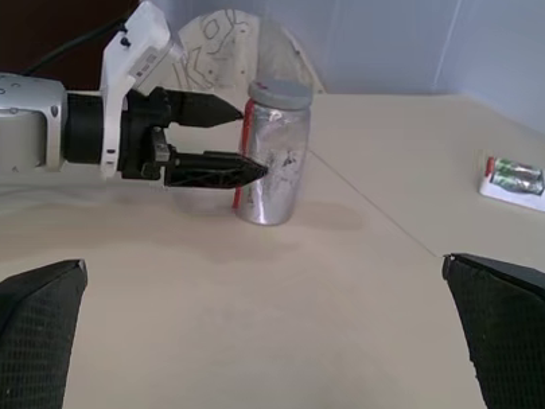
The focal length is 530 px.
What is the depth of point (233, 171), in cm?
37.4
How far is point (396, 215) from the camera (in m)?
0.470
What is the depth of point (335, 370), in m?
0.301
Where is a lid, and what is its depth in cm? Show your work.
Position in the image: (284, 94)
Endpoints: (249, 94), (312, 94)
Apparent size = 312 - 249 = 63 px
Actual size ≈ 4.6 cm
Depth = focal length · actual size / apparent size = 530 · 4.6 / 63 = 38.7 cm
